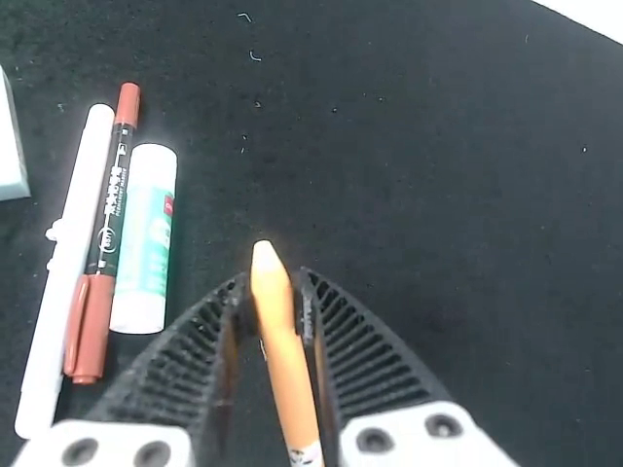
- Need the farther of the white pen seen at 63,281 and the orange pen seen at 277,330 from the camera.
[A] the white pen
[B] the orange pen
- A
